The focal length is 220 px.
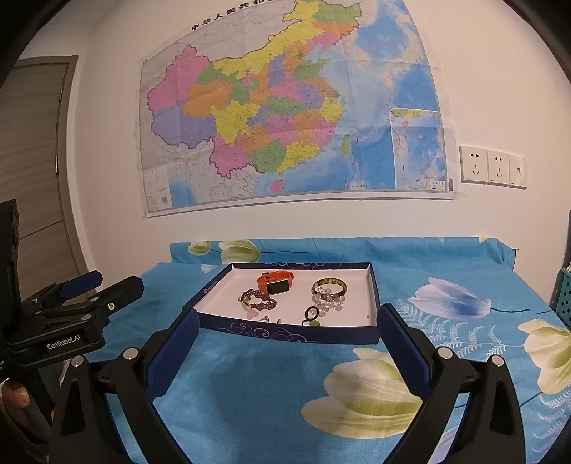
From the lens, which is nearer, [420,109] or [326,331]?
[326,331]

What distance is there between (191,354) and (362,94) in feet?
1.923

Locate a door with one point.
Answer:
(32, 161)

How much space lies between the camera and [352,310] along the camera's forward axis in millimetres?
320

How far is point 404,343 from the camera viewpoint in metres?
0.074

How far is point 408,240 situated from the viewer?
454 mm

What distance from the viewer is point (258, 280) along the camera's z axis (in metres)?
0.417

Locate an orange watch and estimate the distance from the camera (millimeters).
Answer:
[275, 283], 385 millimeters

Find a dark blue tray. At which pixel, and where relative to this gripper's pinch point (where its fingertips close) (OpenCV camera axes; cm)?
[286, 334], offset (-0.2, 7.8, 14.1)

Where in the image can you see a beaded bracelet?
(258,301)

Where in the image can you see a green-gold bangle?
(329, 286)

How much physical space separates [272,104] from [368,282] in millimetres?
447

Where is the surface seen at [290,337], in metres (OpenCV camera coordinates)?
(0.004, 0.118, 0.271)

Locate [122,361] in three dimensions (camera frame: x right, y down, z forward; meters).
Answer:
(-0.059, 0.041, 0.054)

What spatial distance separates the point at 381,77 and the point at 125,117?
2.853ft

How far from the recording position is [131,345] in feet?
0.860

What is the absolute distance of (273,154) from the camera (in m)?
0.486

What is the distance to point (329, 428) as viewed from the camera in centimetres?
14.9

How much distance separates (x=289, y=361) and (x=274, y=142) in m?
0.450

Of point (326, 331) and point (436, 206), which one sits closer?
point (326, 331)

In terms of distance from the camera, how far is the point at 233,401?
189 mm

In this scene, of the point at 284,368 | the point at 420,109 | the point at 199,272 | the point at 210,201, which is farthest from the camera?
the point at 210,201
